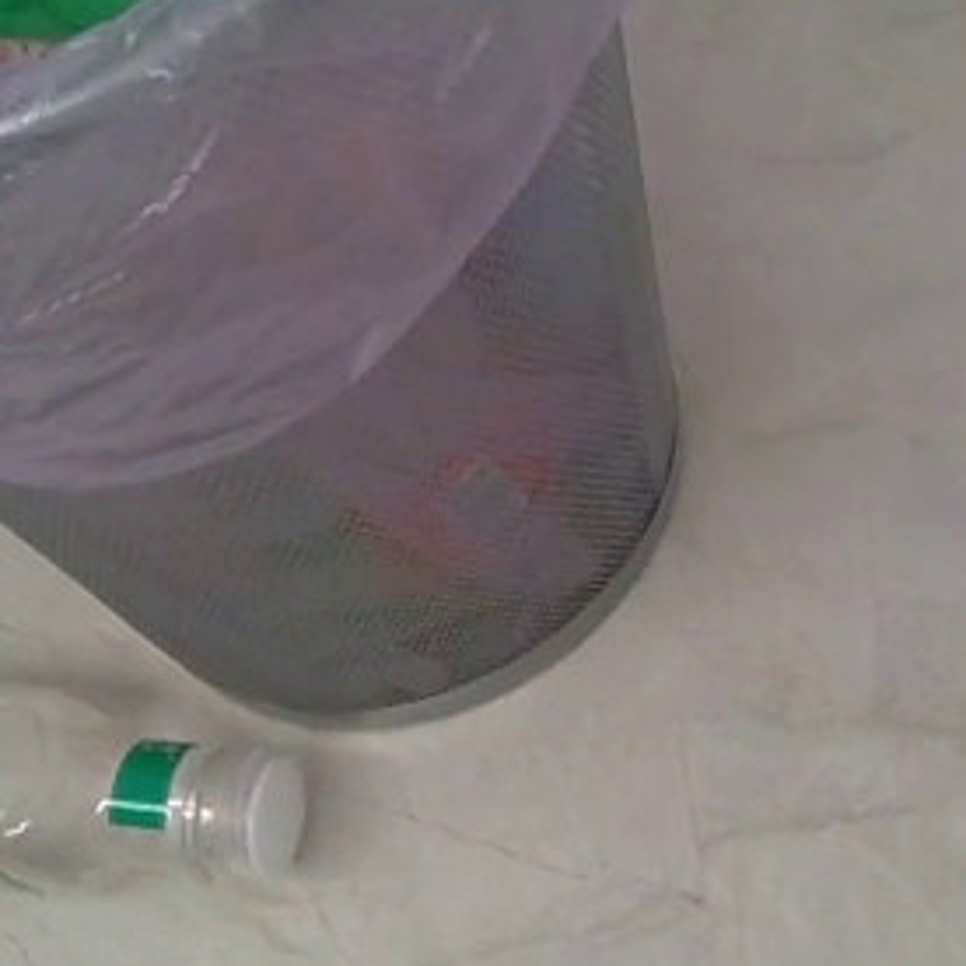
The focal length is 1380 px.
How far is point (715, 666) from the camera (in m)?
0.45
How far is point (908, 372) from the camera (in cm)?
49.0
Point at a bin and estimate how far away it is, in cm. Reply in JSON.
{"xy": [369, 498], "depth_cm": 34.2}
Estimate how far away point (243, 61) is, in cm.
23.4
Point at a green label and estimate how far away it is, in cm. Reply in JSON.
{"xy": [152, 764], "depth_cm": 41.7}
